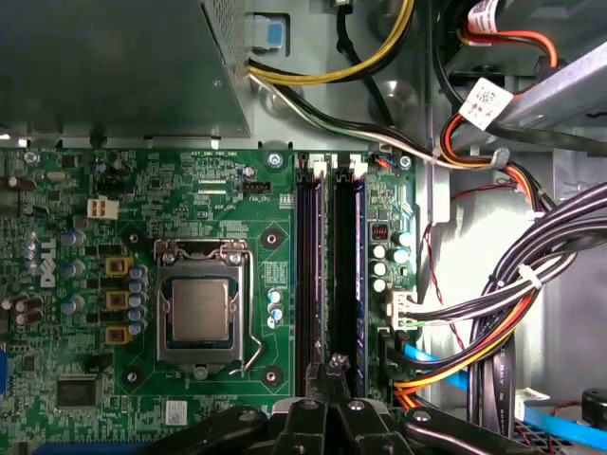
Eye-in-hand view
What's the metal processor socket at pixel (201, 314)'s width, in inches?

2.0

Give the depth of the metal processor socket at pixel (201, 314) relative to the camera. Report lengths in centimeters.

19.9

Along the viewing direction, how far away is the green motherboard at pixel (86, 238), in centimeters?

20.4

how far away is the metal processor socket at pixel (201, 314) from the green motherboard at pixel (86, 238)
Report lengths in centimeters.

7.6

